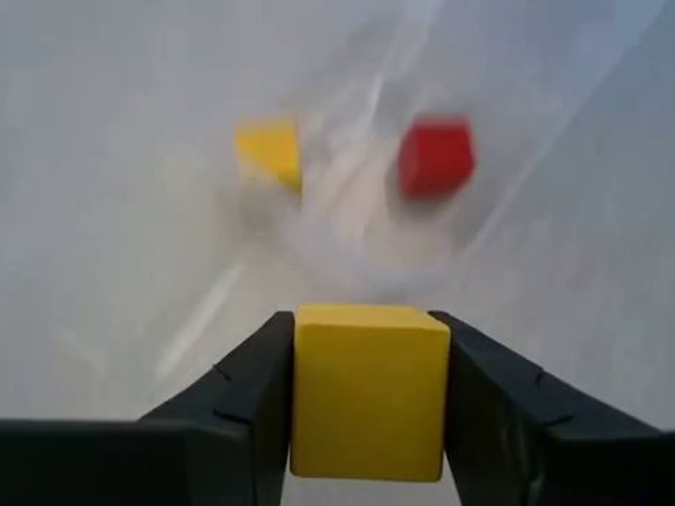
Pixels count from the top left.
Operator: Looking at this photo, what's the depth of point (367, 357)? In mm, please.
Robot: roughly 82 mm
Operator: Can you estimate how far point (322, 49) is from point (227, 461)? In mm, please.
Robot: roughly 275 mm
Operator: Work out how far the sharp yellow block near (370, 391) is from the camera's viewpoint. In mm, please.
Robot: roughly 82 mm
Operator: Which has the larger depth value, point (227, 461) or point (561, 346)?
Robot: point (561, 346)
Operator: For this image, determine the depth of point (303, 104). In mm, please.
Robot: roughly 269 mm
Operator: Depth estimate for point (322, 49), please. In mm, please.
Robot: roughly 283 mm
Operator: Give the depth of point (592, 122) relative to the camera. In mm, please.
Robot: roughly 287 mm
